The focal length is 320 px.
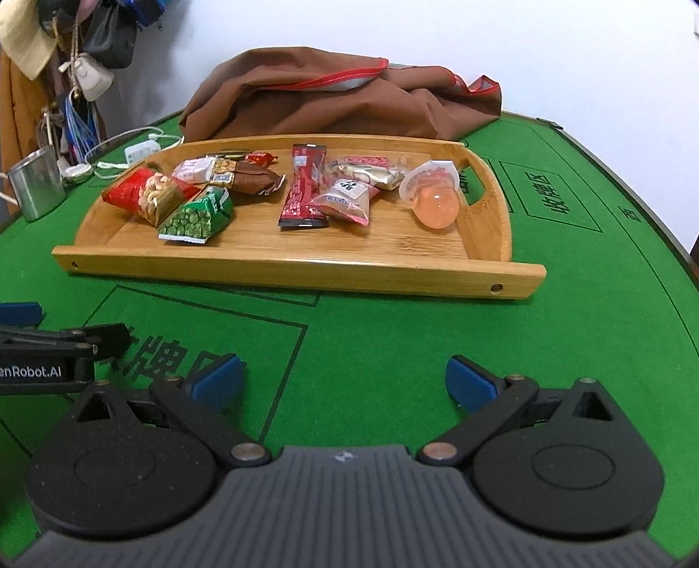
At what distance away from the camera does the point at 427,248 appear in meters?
0.222

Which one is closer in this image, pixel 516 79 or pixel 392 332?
pixel 392 332

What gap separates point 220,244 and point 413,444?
183mm

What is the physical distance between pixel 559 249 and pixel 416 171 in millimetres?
145

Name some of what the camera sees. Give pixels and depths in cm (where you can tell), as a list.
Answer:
- bamboo tray [305,266]: 18.3 cm
- red nut bag [147,196]: 22.8 cm
- pink wrapped sweet [347,202]: 22.7 cm
- steel cup [36,182]
- brown cloth bag [341,94]: 34.7 cm
- dark red bar [305,187]: 25.6 cm

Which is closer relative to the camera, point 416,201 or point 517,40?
point 416,201

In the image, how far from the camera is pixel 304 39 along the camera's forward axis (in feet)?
2.189

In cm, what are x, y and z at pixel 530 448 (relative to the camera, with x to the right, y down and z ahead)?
(3.6, 3.3, 5.3)

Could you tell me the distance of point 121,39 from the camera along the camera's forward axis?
1.551 feet

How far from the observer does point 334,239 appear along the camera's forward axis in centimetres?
22.9

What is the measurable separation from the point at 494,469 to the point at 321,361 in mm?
123

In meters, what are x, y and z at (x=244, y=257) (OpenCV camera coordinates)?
(-0.061, -0.015, 0.184)

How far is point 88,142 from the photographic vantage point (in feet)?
1.993

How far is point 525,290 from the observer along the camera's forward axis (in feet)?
0.600

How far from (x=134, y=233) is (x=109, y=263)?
0.055 m

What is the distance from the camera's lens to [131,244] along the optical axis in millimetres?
230

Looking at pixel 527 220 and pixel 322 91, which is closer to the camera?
pixel 527 220

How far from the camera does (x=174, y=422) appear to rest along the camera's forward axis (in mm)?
68
